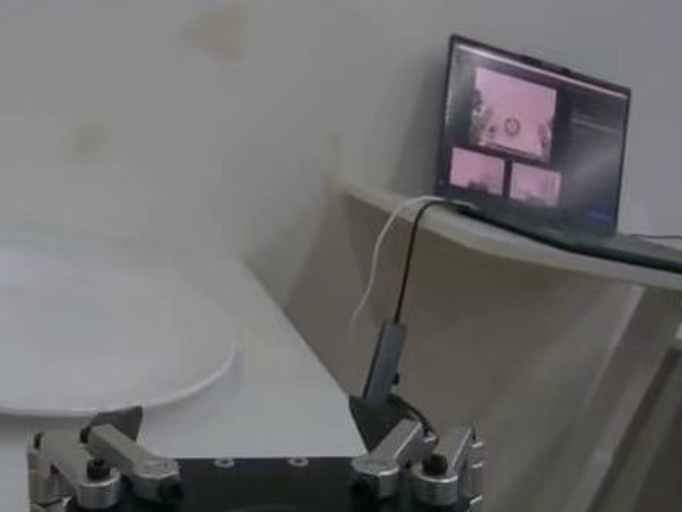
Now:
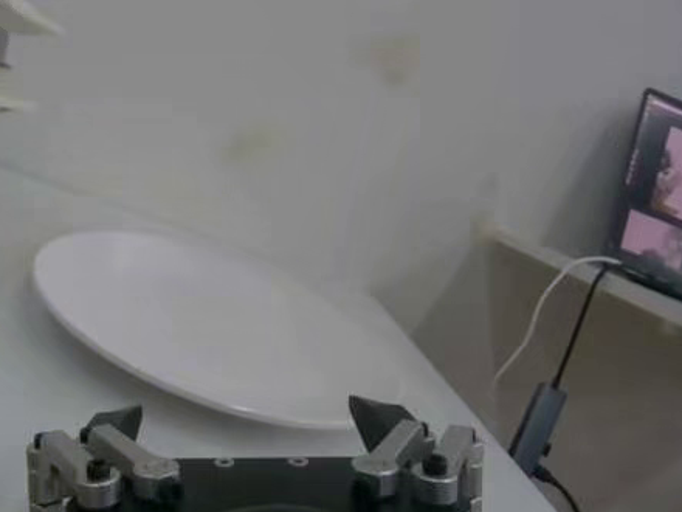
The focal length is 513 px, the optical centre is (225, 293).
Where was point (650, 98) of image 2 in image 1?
[455, 43]
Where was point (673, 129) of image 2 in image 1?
[479, 69]
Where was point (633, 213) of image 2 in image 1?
[455, 150]
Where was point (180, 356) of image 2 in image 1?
[11, 366]
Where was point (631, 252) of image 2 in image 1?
[459, 185]
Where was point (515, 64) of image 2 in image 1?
[333, 24]
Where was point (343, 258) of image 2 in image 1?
[209, 233]
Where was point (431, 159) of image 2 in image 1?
[274, 125]
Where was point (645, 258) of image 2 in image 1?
[471, 189]
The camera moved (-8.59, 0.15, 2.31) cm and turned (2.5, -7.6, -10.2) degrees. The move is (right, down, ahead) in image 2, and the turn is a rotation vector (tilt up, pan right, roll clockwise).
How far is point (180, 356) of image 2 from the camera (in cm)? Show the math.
Same point in image 1: (11, 366)
Lens distortion: small
Corrected for the turn = (11, 366) rotated by (-2.5, 7.6, 10.2) degrees = (75, 353)
Shift in x = 75 - 180 = -105 px
Pixels from centre = 75 - 225 = -150 px
Depth = (focal length · move right - pixels from centre · move ahead) / shift = (513 · (-8.59) - (-150) · 2.31) / (-105) = (-4406.67 - (-346.5)) / (-105) = -4060.17 / (-105) = 38.7 cm
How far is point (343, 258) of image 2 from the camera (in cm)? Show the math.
Same point in image 1: (209, 233)
Lens distortion: small
Corrected for the turn = (209, 233) rotated by (-2.5, 7.6, 10.2) degrees = (286, 259)
Shift in x = 286 - 343 = -57 px
Pixels from centre = 286 - 225 = 61 px
Depth = (focal length · move right - pixels from centre · move ahead) / shift = (513 · (-8.59) - 61 · 2.31) / (-57) = (-4406.67 - 140.91) / (-57) = -4547.58 / (-57) = 79.8 cm
